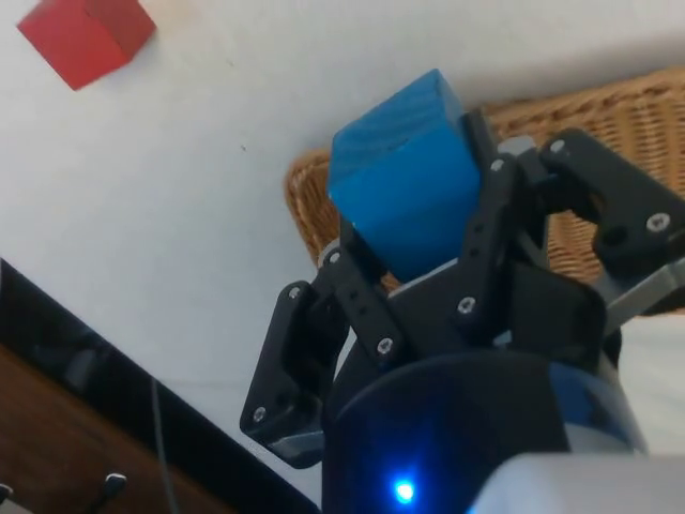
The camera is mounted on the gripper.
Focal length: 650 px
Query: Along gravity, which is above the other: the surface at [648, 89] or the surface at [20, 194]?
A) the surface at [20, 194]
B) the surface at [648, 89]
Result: B
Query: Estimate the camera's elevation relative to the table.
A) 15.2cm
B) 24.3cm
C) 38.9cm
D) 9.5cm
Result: C
